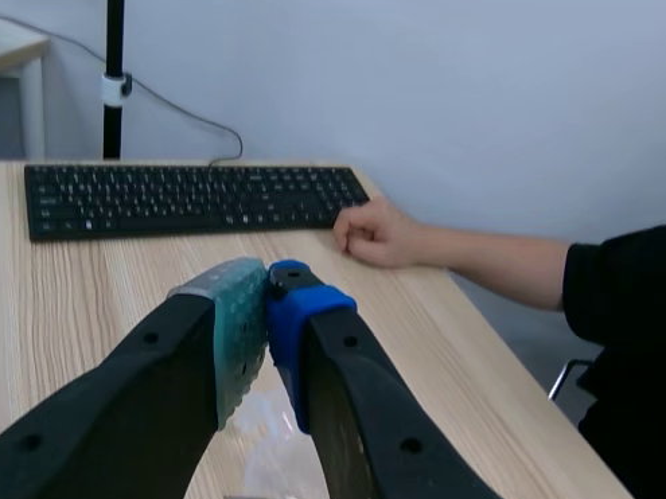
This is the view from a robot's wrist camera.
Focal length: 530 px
How much distance separates the camera from the spot at pixel (43,237) in centimetres? Just the number.
50.4
Distance to the spot at pixel (189,18) exceeds distance to the black keyboard at (189,197) by how much in centimetres? Just the number.
14.9
Compute the depth of the spot at pixel (155,244) in camera coordinates. In centimetres, please. Just the number.
55.4
